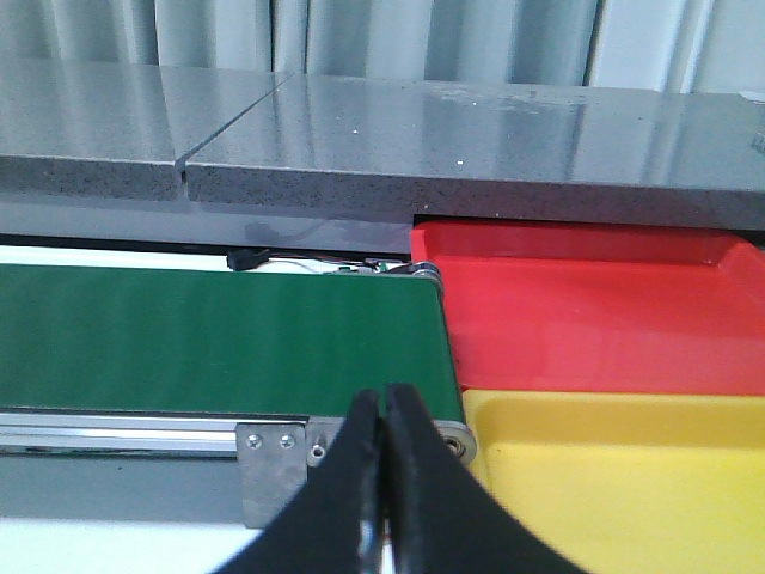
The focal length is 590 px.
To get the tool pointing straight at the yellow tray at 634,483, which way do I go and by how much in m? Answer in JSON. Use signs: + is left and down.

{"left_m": -0.141, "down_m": 0.160}

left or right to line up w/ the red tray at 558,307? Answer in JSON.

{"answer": "right"}

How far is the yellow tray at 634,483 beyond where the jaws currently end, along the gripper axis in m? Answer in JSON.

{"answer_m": 0.178}

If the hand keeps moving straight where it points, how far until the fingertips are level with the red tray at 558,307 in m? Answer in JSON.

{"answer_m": 0.369}

